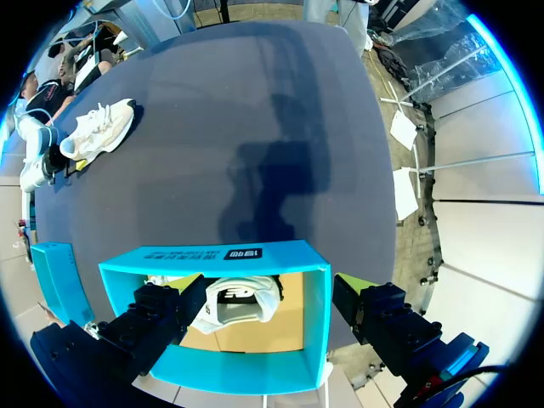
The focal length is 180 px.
Pixel (347, 152) lies at roughly 341 millimeters from the camera.
Pixel (185, 240) has a depth from the camera of 334 millimeters.
The direct distance between pixel (185, 240) and pixel (266, 138) works out to 259 millimeters.
In this image, the depth of pixel (191, 66) is roughly 320 millimeters.
Between pixel (415, 182) and pixel (266, 138), the one lying at greater depth is pixel (415, 182).
Along the camera's viewing axis, pixel (313, 336) is 265 millimeters out.
From where the picture was taken, pixel (311, 178) is about 340 millimeters away.
